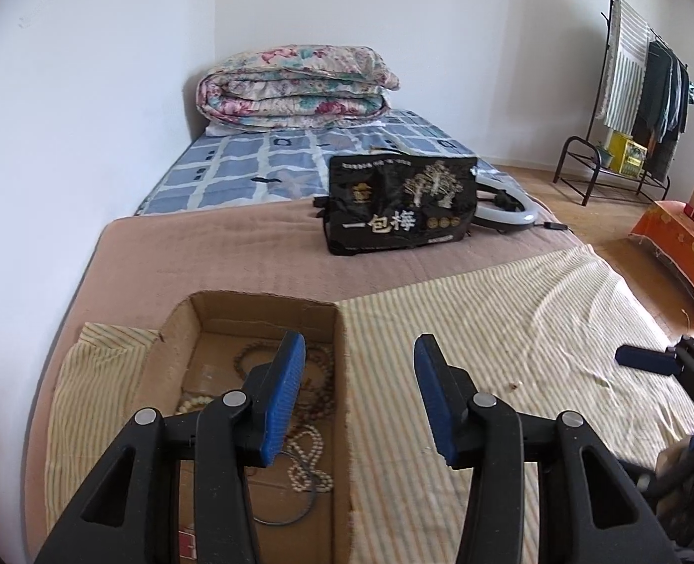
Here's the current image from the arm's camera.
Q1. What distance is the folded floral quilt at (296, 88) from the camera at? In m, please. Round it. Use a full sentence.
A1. The folded floral quilt at (296, 88) lies at roughly 0.92 m from the camera.

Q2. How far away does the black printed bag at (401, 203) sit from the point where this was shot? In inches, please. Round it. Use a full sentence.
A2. From the lens, the black printed bag at (401, 203) is about 17 in away.

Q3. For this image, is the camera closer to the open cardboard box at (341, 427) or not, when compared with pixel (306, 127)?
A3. yes

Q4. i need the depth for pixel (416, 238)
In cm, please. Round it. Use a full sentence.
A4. The estimated depth of pixel (416, 238) from the camera is 46 cm.

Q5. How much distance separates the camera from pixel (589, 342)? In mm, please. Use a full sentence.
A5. Pixel (589, 342) lies at roughly 329 mm from the camera.

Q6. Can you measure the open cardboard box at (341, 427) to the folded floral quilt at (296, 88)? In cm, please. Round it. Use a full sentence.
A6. From the open cardboard box at (341, 427) to the folded floral quilt at (296, 88) it is 108 cm.

